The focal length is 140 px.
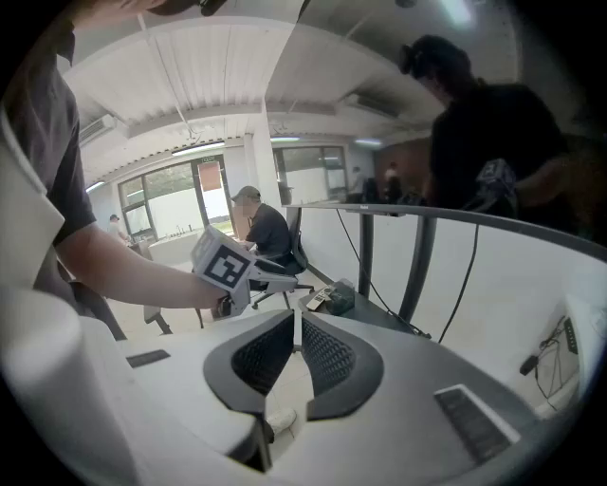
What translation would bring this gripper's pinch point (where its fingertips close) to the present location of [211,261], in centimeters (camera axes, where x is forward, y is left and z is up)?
(7.3, 11.5, 2.5)

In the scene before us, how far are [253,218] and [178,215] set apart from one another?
13.433ft

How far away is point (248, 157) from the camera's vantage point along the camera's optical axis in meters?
3.727

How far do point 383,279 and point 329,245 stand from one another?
24.92 inches

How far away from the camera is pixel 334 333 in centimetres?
7.2

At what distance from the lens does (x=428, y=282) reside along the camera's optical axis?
609 mm

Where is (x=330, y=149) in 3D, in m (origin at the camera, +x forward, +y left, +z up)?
(0.319, -0.079, 0.231)

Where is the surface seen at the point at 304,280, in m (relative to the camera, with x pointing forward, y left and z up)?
(1.855, -0.079, -0.520)

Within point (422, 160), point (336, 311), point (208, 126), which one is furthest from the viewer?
point (208, 126)

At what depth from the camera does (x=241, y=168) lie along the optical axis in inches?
151.26

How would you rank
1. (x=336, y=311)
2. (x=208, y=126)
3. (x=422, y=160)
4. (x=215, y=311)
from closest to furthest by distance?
(x=422, y=160)
(x=215, y=311)
(x=336, y=311)
(x=208, y=126)

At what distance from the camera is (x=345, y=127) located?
0.827 feet

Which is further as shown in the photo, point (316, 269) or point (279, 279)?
point (316, 269)

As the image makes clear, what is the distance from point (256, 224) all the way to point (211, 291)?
0.991 meters

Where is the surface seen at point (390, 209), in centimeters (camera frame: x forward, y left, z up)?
(22.7, -16.3, 5.7)

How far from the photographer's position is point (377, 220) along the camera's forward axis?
853 millimetres

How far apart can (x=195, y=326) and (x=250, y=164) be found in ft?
13.495

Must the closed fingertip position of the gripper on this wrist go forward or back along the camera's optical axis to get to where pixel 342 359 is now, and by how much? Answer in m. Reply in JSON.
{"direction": "back", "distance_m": 0.045}

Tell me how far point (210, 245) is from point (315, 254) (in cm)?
162.1

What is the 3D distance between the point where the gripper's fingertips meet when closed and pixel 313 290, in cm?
153.9

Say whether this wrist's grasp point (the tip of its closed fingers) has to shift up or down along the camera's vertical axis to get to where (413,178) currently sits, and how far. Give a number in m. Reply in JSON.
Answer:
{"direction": "up", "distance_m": 0.148}

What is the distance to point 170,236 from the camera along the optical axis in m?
3.582

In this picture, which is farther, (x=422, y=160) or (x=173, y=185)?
(x=173, y=185)

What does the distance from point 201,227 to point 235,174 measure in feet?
6.393

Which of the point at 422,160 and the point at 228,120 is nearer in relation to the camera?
the point at 422,160

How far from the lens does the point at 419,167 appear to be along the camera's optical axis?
157 millimetres

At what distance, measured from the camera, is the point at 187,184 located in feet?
11.358
